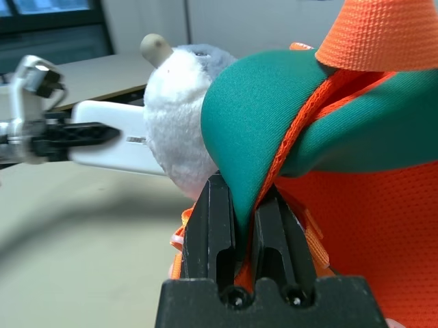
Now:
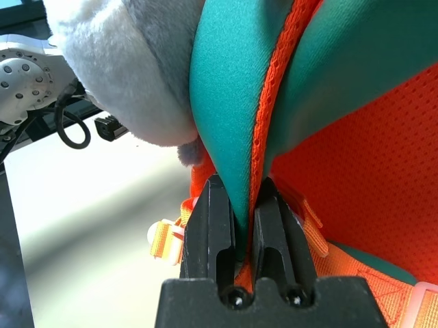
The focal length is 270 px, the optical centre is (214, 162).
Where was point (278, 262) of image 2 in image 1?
on the gripper
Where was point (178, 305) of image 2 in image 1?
on the gripper
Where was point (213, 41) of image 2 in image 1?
moved
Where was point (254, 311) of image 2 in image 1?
on the gripper
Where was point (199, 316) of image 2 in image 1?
on the gripper
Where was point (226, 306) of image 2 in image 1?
on the gripper
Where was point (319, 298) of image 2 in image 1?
on the gripper
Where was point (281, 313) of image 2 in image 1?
on the gripper
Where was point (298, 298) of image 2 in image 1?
on the gripper
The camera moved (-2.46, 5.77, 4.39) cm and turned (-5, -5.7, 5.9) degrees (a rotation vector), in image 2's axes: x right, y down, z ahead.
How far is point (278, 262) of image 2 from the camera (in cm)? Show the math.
Same point in image 1: it moves with the camera, so can't triangulate
Depth by eye ~ 7.8 cm
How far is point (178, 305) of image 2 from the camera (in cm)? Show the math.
Same point in image 1: it moves with the camera, so can't triangulate
Depth by eye ~ 6.0 cm
